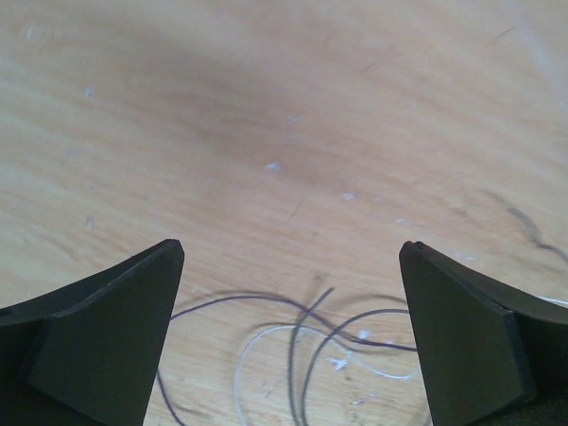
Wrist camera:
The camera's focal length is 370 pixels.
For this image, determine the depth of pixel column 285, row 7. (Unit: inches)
approx. 12.1in
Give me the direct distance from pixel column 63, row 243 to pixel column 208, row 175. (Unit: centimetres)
approx. 10.6cm
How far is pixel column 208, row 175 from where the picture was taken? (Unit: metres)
approx. 0.275m
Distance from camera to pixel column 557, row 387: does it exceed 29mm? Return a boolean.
true
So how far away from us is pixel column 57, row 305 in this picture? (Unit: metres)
approx. 0.082m
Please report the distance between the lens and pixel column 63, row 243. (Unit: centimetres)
approx. 24.5cm
